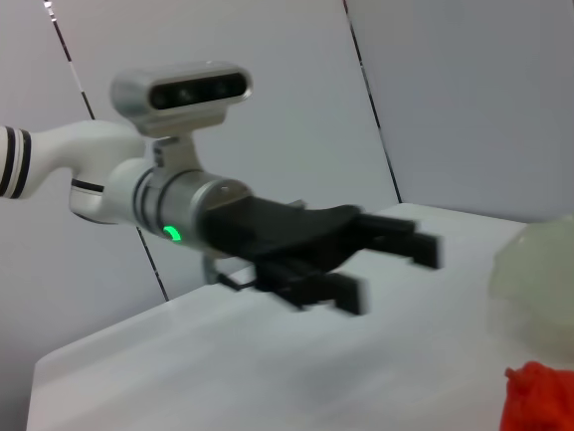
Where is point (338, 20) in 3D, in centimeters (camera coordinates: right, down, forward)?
(7.8, -29.3, 91.3)

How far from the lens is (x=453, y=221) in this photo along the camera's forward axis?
32.09 inches

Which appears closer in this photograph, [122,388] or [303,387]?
[303,387]

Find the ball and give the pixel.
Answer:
(554,419)

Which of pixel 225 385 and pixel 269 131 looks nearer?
pixel 225 385

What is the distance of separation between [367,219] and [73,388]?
18.10 inches

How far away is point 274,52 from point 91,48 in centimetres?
25.4

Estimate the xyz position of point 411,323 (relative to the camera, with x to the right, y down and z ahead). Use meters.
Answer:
(0.118, 0.103, 0.572)

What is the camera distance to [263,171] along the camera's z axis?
91.5 centimetres

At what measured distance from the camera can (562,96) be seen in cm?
61.1

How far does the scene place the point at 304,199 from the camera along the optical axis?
0.942m

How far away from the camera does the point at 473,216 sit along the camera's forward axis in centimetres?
80.6

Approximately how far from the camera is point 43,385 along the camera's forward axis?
2.361 ft

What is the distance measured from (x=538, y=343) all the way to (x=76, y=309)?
622 millimetres

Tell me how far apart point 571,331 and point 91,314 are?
2.141ft

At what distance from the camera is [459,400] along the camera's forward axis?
0.436 m

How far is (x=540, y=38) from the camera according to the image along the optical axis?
60.9 centimetres

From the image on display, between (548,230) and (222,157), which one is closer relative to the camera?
(548,230)
